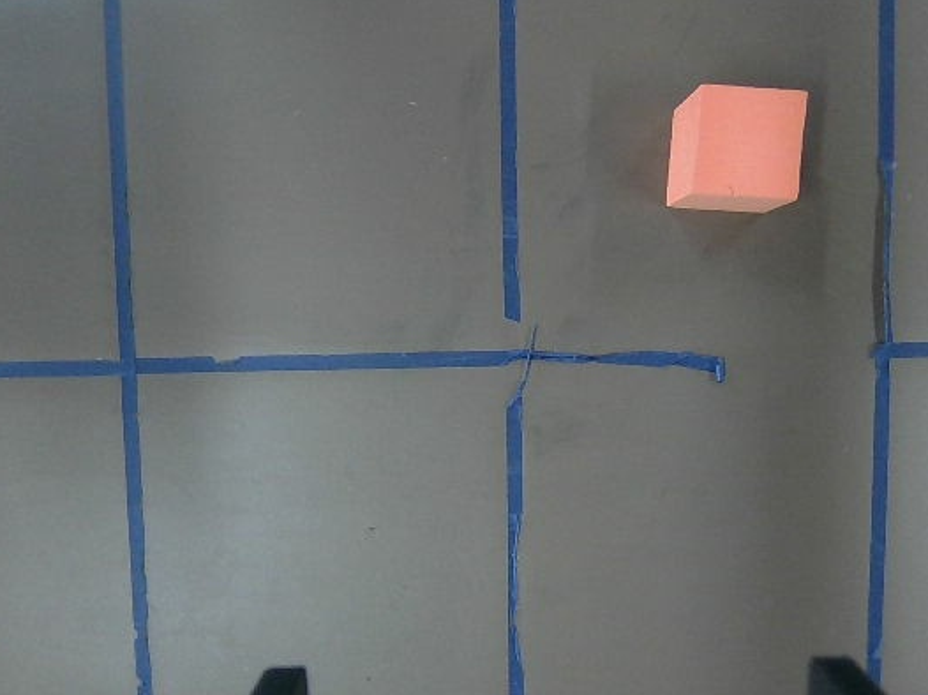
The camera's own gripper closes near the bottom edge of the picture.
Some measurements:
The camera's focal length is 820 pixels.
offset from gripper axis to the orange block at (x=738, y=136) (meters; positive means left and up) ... -0.121, 0.165
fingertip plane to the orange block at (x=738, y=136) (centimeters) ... 31.0
